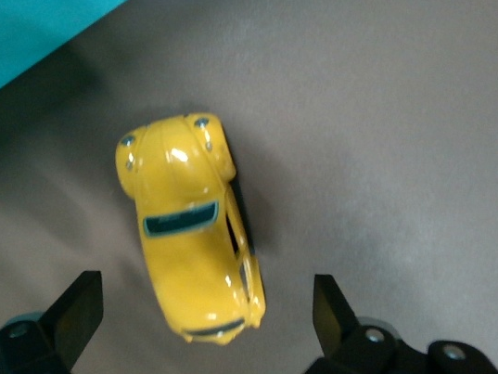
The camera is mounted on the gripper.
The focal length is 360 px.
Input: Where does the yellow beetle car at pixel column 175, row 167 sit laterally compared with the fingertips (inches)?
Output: Left by 0.5 in.
